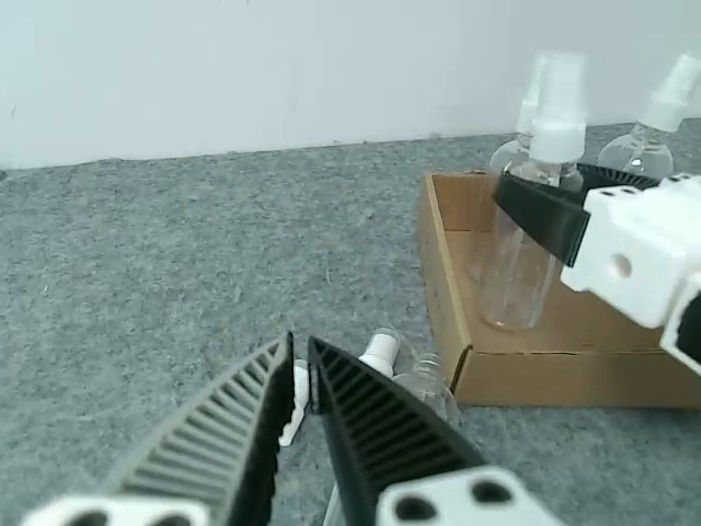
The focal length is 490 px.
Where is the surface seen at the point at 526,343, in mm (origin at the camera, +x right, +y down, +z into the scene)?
(111, 49, 309)

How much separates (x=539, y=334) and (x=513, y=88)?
0.277 m

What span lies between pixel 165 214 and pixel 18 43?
0.167m

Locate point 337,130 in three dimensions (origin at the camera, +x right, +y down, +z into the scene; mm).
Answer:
(-10, -128, 475)

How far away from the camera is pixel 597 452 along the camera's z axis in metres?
0.258

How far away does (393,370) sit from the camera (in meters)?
0.284

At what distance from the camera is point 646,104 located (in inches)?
11.23

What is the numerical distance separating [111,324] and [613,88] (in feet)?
1.669

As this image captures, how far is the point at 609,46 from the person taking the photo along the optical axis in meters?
0.472

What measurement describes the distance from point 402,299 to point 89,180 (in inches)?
11.49

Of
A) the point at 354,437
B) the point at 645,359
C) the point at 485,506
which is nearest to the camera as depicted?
the point at 485,506

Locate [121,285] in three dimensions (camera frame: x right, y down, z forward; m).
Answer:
(-0.155, 0.014, 0.338)

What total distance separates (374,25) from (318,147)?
118mm

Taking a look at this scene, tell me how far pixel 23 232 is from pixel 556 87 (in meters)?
0.378

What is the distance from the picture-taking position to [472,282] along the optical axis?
34.8cm

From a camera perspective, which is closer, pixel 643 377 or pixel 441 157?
pixel 643 377

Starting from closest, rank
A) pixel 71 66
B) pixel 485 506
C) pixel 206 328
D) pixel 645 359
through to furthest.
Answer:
pixel 485 506 → pixel 645 359 → pixel 206 328 → pixel 71 66

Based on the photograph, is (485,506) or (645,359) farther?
(645,359)

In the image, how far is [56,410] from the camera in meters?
0.269

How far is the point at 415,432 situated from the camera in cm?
9.4

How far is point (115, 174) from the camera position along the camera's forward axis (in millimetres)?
433

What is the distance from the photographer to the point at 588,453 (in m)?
0.257

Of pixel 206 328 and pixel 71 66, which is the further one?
pixel 71 66
